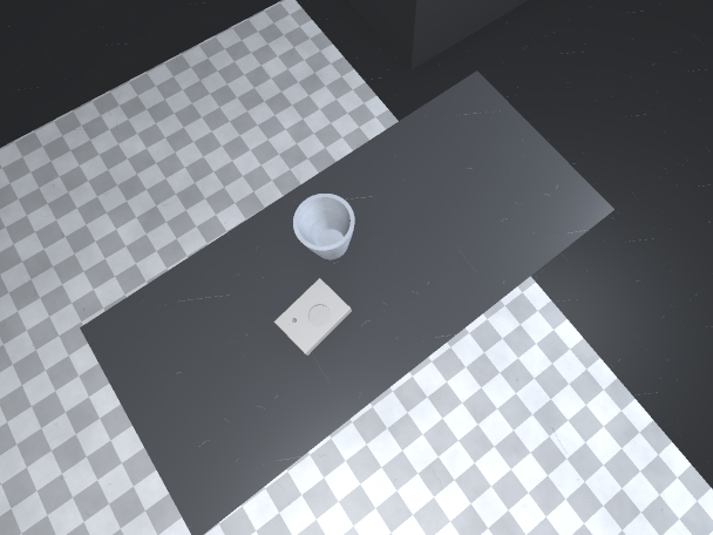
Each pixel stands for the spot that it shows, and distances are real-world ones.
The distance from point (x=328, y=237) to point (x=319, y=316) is 0.099 m.
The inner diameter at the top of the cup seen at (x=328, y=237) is 0.057 m.
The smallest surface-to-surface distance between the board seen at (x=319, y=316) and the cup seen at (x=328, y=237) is 0.025 m.
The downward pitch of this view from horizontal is 73°.
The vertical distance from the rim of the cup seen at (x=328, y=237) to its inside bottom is 0.068 m.
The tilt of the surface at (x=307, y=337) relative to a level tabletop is 0°.
